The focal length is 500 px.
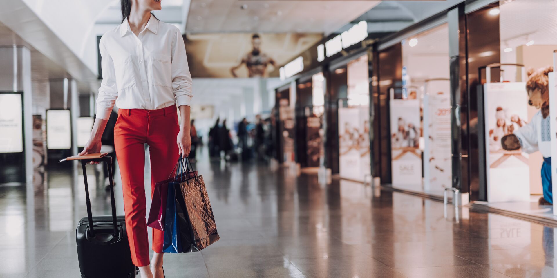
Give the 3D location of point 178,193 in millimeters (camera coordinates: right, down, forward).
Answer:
(-453, 245, 2289)

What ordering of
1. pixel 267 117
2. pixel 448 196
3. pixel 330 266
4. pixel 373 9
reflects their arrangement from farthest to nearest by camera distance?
pixel 267 117 > pixel 373 9 > pixel 448 196 > pixel 330 266

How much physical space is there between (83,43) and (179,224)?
12089 mm

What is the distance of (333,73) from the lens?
38.2 ft

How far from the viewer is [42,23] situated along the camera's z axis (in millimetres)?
8555

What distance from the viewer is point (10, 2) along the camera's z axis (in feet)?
23.0

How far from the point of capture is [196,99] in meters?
46.7

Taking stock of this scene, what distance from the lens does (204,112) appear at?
176ft

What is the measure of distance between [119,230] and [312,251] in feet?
5.25

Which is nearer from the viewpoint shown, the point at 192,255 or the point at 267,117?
the point at 192,255

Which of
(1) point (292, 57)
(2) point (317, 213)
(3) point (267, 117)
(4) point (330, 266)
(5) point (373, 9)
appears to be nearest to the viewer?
(4) point (330, 266)

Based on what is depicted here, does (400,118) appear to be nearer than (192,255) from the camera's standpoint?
No

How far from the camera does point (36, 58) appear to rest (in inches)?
405

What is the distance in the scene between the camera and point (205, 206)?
2453mm

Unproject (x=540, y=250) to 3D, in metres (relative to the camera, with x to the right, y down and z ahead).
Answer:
(1.91, 0.81, 3.69)

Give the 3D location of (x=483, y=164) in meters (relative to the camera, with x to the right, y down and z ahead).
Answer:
(2.63, 0.32, 6.47)

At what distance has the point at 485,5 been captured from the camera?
6027 mm

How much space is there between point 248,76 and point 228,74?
0.57 metres

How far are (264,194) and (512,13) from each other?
4.21m

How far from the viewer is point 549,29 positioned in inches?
235

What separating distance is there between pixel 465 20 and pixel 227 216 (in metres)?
3.86

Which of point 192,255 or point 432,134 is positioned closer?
point 192,255

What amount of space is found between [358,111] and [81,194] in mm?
5937
